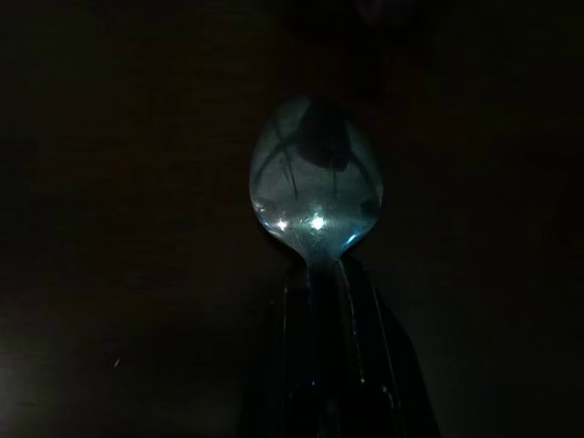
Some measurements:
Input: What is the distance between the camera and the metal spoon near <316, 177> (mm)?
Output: About 99 mm.
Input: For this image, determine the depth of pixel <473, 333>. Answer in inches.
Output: About 3.9 in.
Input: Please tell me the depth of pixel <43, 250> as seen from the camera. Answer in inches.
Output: About 4.0 in.
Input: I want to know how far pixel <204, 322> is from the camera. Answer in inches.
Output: About 3.7 in.
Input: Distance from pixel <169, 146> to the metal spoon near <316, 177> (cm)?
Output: About 4.7 cm.
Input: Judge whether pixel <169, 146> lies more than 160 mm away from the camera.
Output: No.
